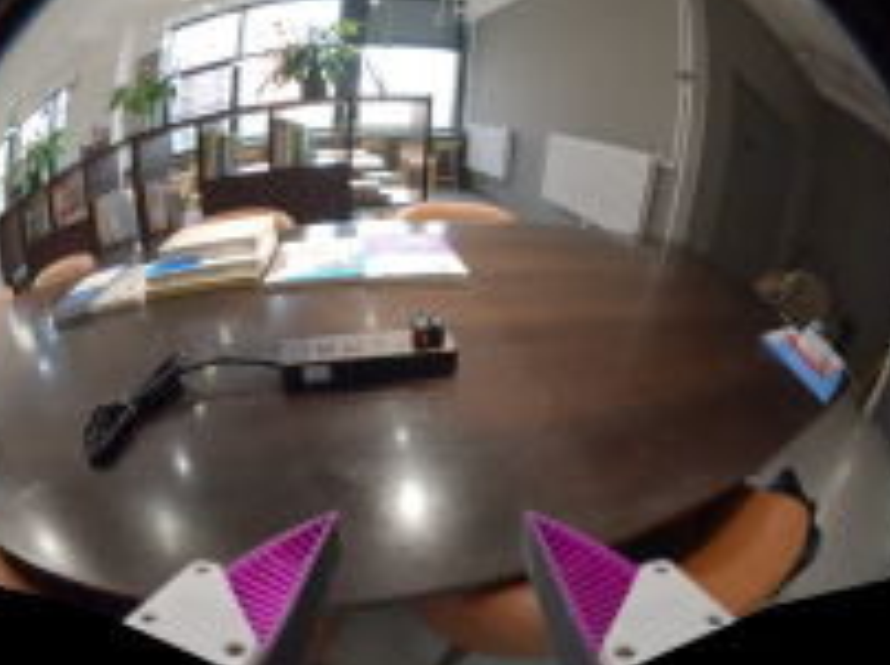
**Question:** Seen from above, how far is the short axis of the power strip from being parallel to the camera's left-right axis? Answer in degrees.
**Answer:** Roughly 71 degrees.

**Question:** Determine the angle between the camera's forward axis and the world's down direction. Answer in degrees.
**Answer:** Roughly 59 degrees.

